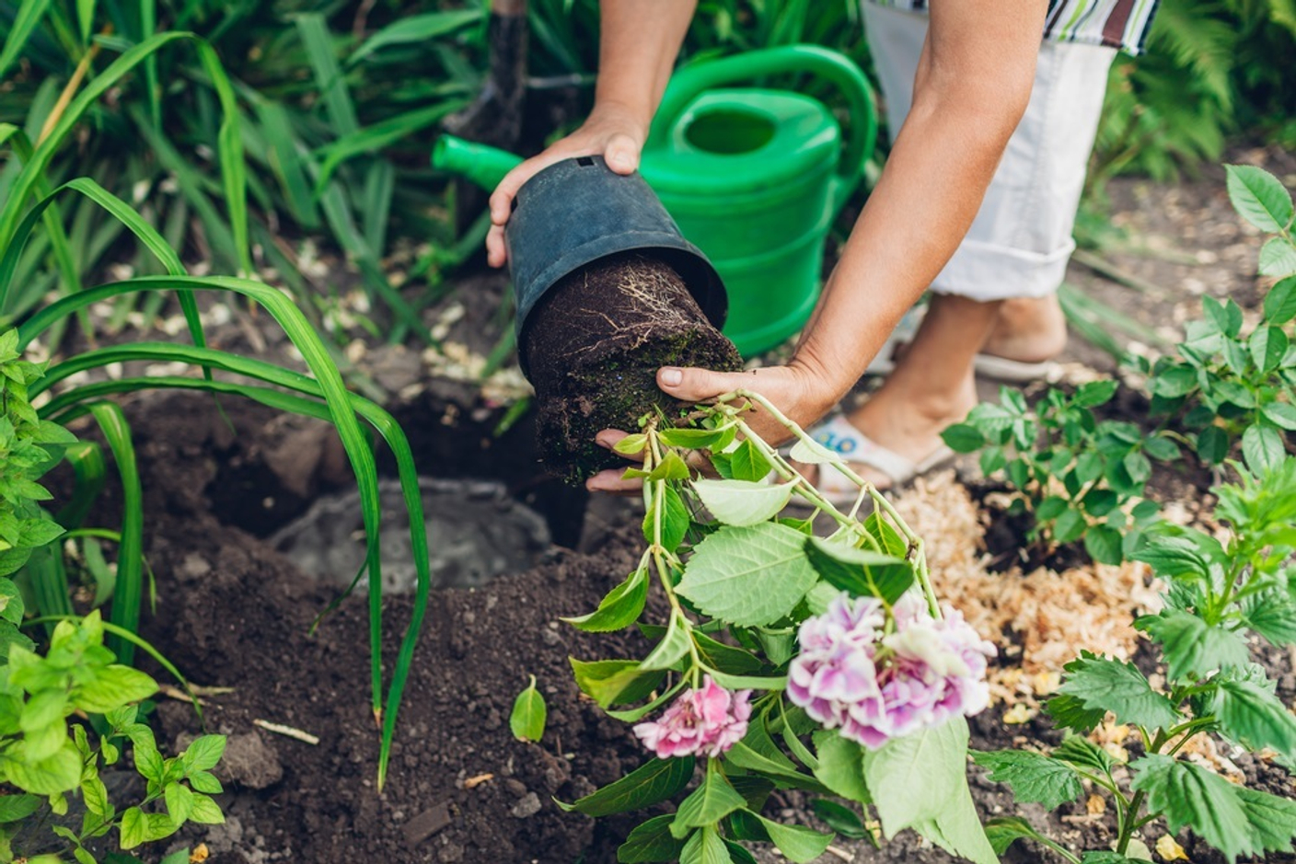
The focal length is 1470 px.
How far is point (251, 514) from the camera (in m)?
1.523
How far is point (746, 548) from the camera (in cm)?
98.7
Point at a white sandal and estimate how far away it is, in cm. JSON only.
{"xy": [869, 456], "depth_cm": 151.6}
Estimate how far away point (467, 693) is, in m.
1.240
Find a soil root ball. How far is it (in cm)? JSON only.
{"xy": [610, 354], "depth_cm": 109.4}
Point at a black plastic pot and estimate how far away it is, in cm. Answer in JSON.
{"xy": [595, 234], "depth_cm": 113.4}
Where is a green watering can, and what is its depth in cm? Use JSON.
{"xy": [744, 178], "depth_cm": 144.0}
